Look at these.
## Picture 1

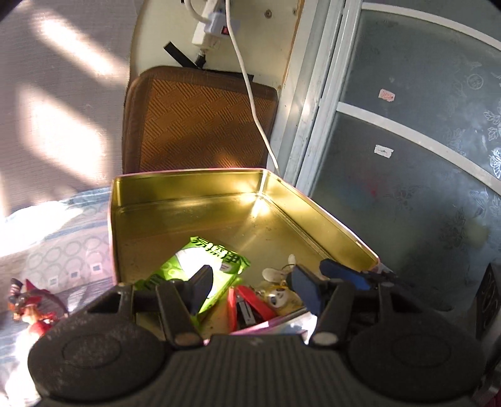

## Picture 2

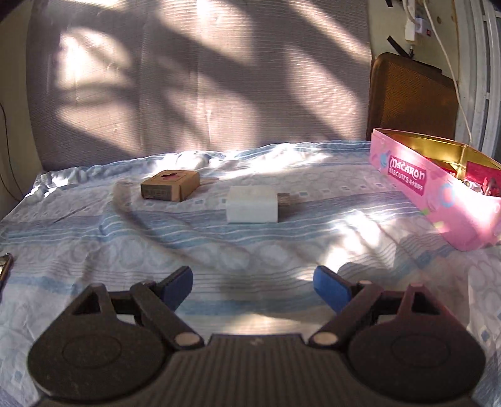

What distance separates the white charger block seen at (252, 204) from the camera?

23.9 centimeters

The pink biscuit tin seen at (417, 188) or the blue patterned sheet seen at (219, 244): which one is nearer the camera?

the blue patterned sheet

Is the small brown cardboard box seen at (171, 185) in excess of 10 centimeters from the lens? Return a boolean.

true

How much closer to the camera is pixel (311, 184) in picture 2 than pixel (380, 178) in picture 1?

10.2 centimeters

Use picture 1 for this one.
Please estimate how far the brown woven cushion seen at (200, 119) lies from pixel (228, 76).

11.0 centimeters

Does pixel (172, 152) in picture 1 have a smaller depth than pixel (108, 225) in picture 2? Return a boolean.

false

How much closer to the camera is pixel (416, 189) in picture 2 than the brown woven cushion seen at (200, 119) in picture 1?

14.5 centimeters

